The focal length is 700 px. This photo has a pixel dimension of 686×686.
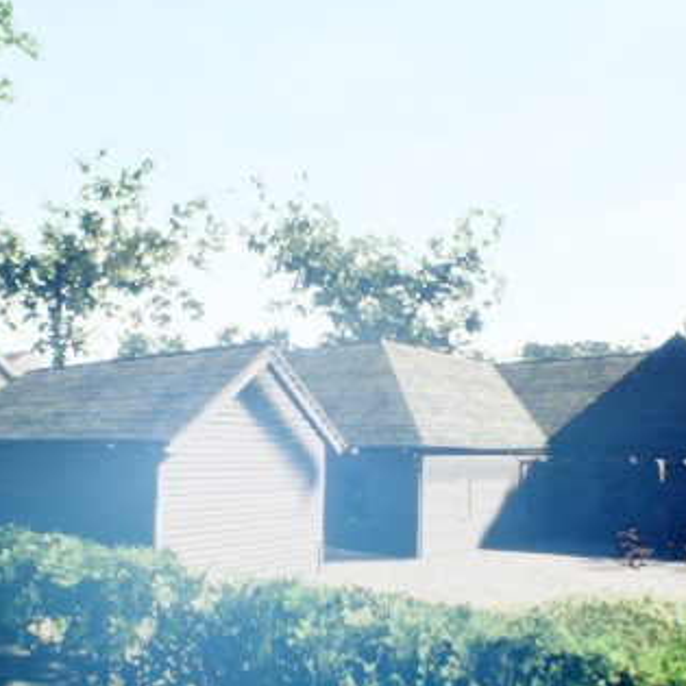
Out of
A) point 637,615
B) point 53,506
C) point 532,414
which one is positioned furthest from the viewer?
point 532,414

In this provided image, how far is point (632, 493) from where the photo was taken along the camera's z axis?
89.5 feet

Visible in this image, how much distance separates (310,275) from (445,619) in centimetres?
4561

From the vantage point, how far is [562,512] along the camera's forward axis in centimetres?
2873

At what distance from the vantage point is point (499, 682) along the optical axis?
220 inches

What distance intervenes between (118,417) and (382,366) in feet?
44.1

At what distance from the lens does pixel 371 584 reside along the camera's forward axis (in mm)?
17051

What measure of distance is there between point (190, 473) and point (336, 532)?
1002cm

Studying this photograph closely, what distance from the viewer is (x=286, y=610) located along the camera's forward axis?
26.9 ft

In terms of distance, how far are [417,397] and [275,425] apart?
9634 millimetres

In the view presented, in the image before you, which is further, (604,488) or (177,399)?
(604,488)

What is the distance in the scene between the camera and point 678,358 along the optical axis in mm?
27007

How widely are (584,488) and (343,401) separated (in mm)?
10625

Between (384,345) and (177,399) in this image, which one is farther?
(384,345)

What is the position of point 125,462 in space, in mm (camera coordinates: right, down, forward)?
(-4688, 2621, 14468)

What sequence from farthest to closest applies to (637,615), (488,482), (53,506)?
(488,482)
(53,506)
(637,615)

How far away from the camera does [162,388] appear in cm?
1601

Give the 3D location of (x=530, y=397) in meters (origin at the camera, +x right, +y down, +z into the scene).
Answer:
(8.61, 2.71, 33.08)

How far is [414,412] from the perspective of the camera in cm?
2357

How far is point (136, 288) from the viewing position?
34.4 meters

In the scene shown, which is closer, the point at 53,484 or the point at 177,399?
the point at 177,399

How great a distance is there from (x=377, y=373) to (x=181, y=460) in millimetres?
13525

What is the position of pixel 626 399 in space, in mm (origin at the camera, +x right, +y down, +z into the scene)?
(10913, 2362, 27918)
